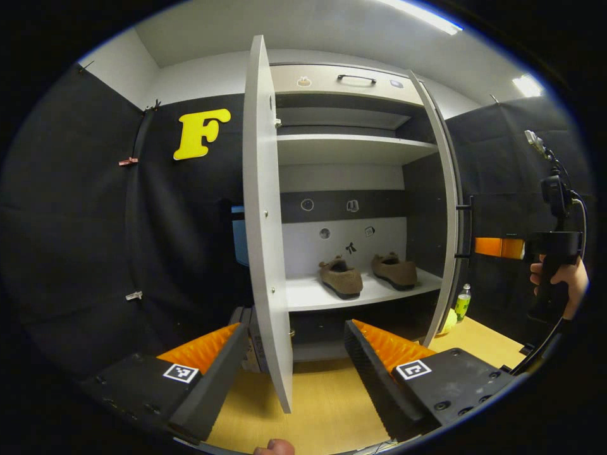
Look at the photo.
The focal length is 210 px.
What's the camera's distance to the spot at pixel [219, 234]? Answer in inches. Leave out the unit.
34.8

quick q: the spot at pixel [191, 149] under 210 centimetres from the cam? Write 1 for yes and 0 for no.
1

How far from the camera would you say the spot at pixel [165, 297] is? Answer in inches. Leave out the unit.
31.0

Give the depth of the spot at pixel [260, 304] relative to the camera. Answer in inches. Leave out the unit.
7.5

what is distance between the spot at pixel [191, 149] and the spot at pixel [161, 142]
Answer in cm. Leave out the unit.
19.9

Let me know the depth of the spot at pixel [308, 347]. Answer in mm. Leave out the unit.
499

